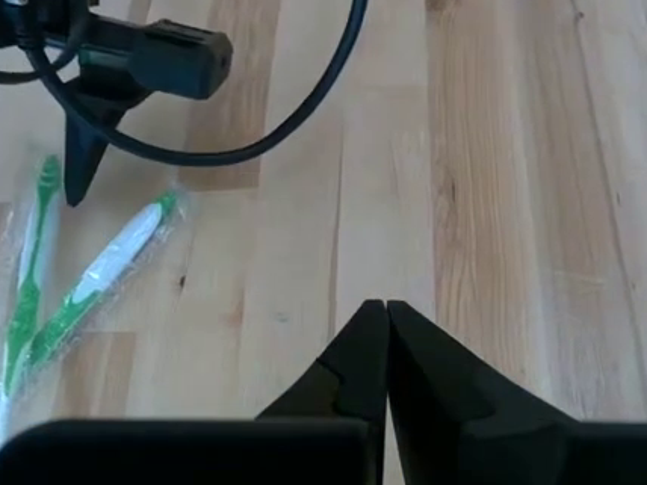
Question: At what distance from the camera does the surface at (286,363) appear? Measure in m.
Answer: Approx. 0.216 m

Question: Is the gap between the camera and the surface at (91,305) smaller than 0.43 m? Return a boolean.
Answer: True

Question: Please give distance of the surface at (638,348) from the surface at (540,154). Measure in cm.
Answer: Approx. 9.3 cm

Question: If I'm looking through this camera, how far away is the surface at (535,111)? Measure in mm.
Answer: Approx. 233 mm

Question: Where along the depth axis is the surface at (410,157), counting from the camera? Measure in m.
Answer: Approx. 0.239 m

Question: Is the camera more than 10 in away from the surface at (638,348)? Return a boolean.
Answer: False

